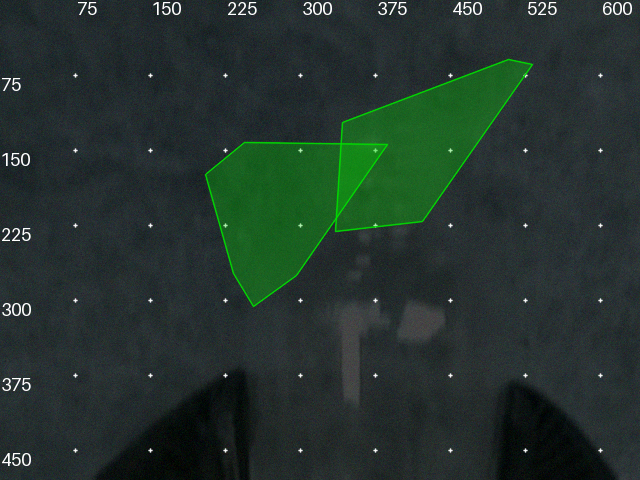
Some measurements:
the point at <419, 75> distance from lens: 11 centimetres
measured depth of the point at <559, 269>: 12 centimetres
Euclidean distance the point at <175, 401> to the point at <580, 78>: 9 centimetres
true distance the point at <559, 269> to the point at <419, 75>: 4 centimetres
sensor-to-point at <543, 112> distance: 11 centimetres
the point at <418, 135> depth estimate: 12 centimetres
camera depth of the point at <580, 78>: 11 centimetres
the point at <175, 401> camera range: 14 centimetres
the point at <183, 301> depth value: 13 centimetres
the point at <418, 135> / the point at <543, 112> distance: 2 centimetres
